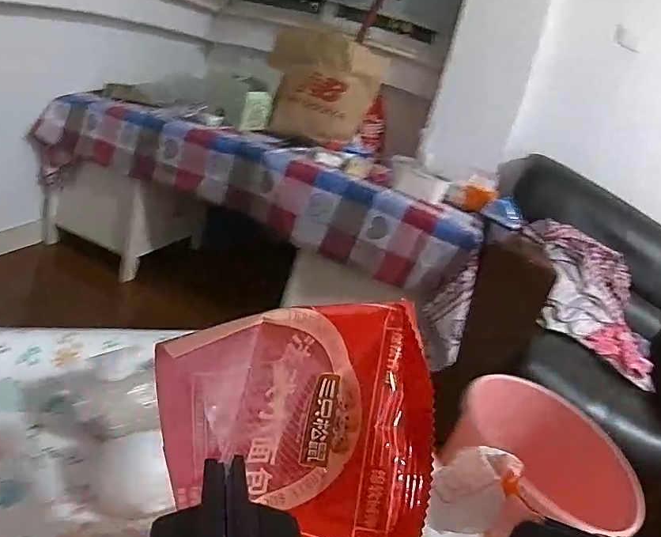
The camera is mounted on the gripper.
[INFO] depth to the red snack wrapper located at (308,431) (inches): 5.3
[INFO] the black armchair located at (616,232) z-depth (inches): 55.8
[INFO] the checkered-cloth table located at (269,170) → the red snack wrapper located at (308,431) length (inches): 43.5
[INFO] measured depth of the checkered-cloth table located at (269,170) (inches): 46.9
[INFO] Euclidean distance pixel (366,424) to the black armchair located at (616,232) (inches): 63.1
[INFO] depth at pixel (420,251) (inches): 45.2
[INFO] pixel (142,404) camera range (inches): 10.2
